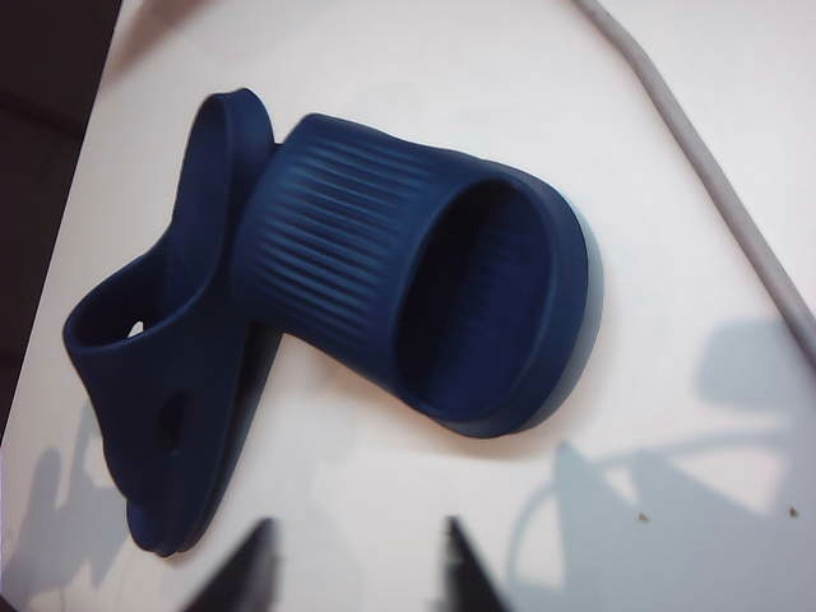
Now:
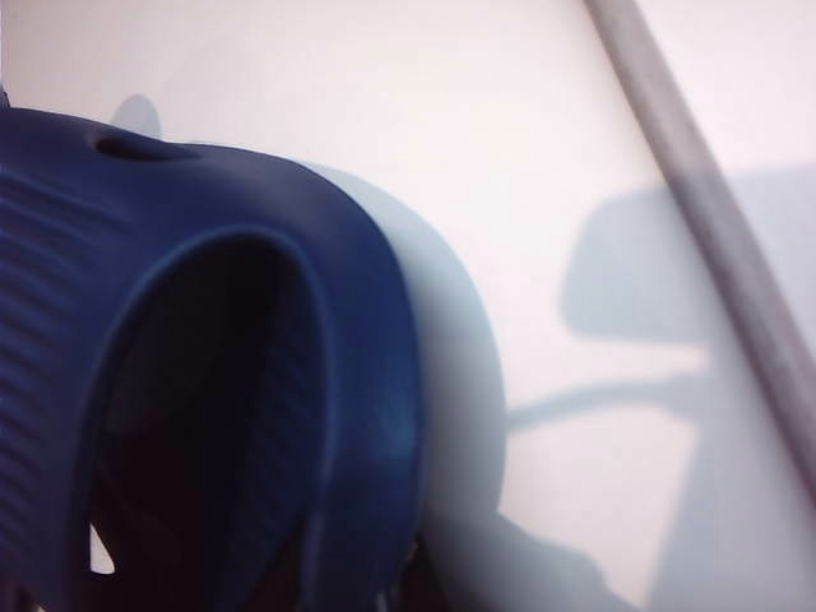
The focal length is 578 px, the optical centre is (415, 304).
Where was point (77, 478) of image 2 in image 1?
[392, 297]
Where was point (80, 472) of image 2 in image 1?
[394, 294]
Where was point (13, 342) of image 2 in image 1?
[351, 238]
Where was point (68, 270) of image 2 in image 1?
[379, 204]
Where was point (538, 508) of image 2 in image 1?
[618, 315]
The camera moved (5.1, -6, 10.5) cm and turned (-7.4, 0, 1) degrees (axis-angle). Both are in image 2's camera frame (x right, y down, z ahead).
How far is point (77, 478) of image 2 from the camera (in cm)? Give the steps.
Match in image 1: (392, 297)
Lens distortion: small
Without the rotation = (392, 297) rotated by (7.4, 0, -1) degrees = (391, 222)
Parallax in x = 391 − 77 = 314 px
Pixels from centre = 391 − 415 = -24 px
Depth = (focal length × move right − pixels from centre × move ahead) ÷ parallax = (578 × 5.1 − (-24) × 10.5) ÷ 314 = (2947.8 − (-252)) ÷ 314 = 3199.8 ÷ 314 = 10.2 cm
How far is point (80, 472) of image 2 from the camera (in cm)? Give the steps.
Match in image 1: (394, 294)
Lens distortion: small
Without the rotation = (394, 294) rotated by (7.4, 0, -1) degrees = (393, 219)
Parallax in x = 393 − 80 = 313 px
Pixels from centre = 393 − 415 = -22 px
Depth = (focal length × move right − pixels from centre × move ahead) ÷ parallax = (578 × 5.1 − (-22) × 10.5) ÷ 313 = (2947.8 − (-231)) ÷ 313 = 3178.8 ÷ 313 = 10.2 cm
